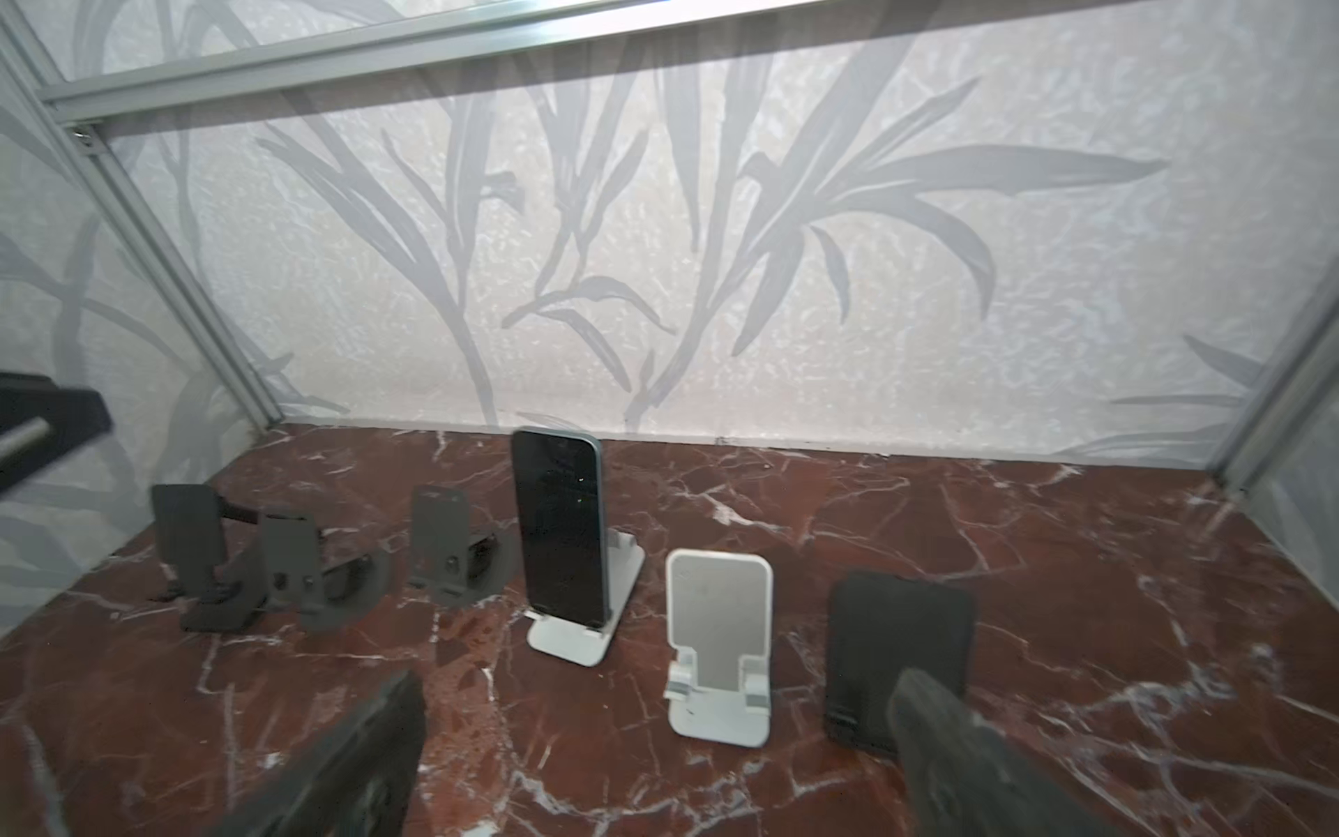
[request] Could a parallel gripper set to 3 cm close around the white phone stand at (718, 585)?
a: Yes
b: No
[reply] b
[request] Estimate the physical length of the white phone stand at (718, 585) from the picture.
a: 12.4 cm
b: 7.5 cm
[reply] a
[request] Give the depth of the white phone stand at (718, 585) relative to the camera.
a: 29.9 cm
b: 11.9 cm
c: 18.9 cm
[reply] a
